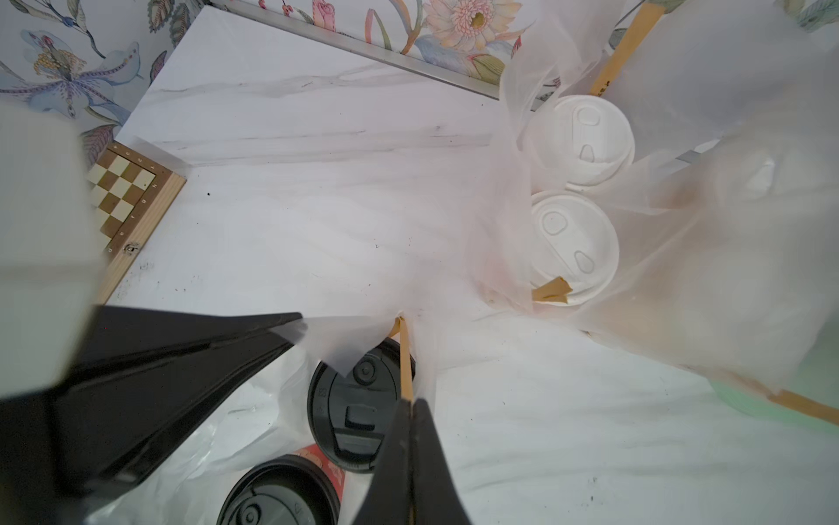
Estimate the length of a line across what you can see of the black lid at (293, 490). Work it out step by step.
Real size ~ 7.4 cm
Edge pixels: (232, 490), (334, 490)
Size in the image = 334 - 232 = 102 px
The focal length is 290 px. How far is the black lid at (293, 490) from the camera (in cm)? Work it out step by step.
Depth = focal length * real size / size in the image = 290 * 7.4 / 102 = 21.0 cm
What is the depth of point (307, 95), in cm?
49.0
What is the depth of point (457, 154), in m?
0.450
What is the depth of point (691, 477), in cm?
33.7
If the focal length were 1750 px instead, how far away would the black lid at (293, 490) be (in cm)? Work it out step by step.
Depth = focal length * real size / size in the image = 1750 * 7.4 / 102 = 127.0 cm
